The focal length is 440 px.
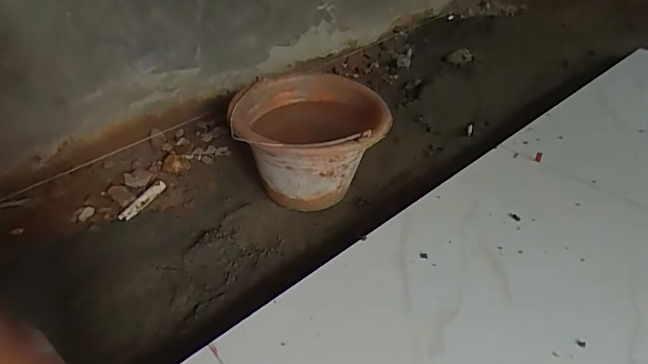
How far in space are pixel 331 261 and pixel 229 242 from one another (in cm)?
19.6

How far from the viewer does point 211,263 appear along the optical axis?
2.260ft

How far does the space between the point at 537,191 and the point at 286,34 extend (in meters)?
0.648

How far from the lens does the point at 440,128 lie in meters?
0.924

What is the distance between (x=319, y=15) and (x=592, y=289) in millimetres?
811

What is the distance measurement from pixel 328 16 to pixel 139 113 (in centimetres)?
50.2

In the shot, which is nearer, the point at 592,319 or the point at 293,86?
the point at 592,319

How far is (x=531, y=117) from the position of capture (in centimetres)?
85.2

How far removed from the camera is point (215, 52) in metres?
0.948

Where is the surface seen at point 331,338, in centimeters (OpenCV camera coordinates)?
(0.8, 18.4, 51.7)

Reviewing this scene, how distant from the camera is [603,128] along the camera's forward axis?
2.602ft

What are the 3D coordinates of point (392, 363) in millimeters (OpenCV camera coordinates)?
(76, 202, 489)

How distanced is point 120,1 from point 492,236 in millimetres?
723

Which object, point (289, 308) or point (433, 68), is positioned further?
point (433, 68)

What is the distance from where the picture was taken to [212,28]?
90.5 cm

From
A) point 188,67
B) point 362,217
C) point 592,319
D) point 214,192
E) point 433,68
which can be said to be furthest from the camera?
point 433,68

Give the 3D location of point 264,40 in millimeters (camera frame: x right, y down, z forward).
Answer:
(-135, -320, 1002)

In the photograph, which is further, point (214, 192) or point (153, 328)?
point (214, 192)

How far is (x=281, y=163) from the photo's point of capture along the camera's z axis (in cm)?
67.7

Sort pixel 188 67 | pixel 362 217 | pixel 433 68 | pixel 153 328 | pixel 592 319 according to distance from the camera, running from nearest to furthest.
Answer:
pixel 592 319 < pixel 153 328 < pixel 362 217 < pixel 188 67 < pixel 433 68

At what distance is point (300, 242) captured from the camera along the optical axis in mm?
703

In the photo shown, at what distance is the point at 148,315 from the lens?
59.8cm

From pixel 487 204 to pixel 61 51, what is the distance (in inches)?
29.77
